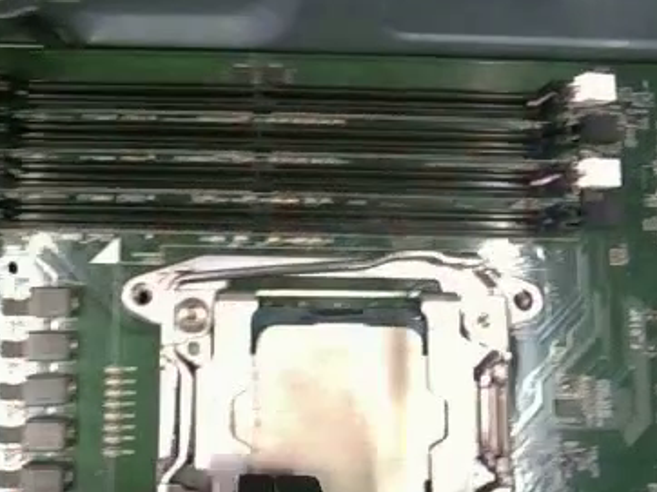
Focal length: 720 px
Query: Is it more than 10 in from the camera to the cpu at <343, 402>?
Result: no
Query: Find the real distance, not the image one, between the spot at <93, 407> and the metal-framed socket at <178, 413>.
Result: About 0.8 in, straight-line.
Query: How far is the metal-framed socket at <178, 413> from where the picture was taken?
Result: 6.7 in from the camera.
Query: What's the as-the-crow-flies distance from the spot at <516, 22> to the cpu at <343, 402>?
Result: Roughly 4.0 in.
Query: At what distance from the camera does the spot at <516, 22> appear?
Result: I'd say 7.1 in.
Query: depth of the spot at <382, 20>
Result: About 6.9 in from the camera.
